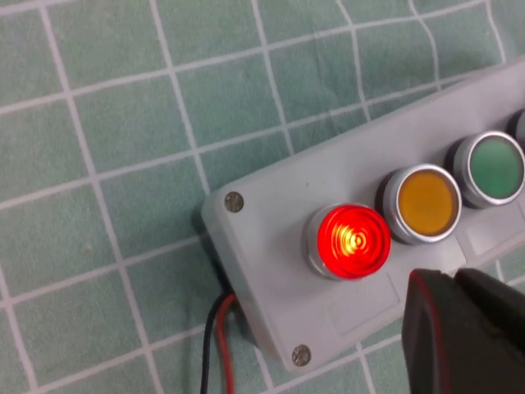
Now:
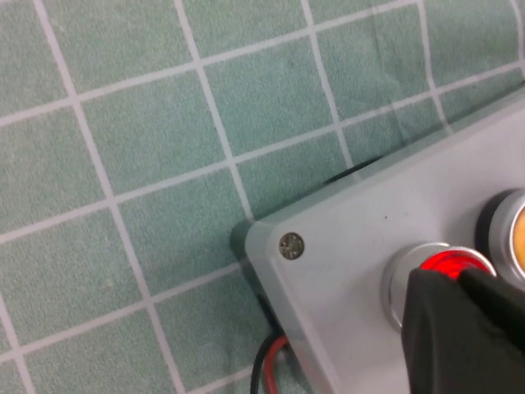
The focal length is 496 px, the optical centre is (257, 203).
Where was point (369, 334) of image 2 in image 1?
[292, 271]
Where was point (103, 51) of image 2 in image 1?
[92, 56]
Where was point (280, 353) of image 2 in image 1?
[231, 313]
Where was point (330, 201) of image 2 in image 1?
[266, 170]
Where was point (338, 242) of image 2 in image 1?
[270, 201]
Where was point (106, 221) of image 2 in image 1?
[88, 195]
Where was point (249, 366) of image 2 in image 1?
[204, 323]
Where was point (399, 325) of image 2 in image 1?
[315, 265]
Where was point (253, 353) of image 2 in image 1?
[207, 311]
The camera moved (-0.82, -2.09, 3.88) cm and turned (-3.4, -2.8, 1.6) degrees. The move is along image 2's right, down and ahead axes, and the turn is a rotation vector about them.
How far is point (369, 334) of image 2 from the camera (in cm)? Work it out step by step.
In image 1: (292, 271)
Lens distortion: small
Without the rotation = (292, 271) rotated by (3.4, 2.8, -1.6) degrees = (318, 240)
Shift in y = 240 - 334 = -94 px
Pixels from centre = 240 - 203 = 37 px
Depth = (focal length * move down - pixels from centre * move ahead) / shift = (496 * (-2.09) - 37 * 3.88) / (-94) = (-1036.64 - 143.56) / (-94) = -1180.2 / (-94) = 12.6 cm
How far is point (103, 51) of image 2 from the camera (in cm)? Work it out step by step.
In image 1: (92, 56)
Lens distortion: small
Without the rotation = (92, 56) rotated by (3.4, 2.8, -1.6) degrees = (111, 30)
Shift in y = 30 - 51 = -21 px
Pixels from centre = 30 - 203 = -173 px
Depth = (focal length * move down - pixels from centre * move ahead) / shift = (496 * (-2.09) - (-173) * 3.88) / (-21) = (-1036.64 - (-671.24)) / (-21) = -365.4 / (-21) = 17.4 cm
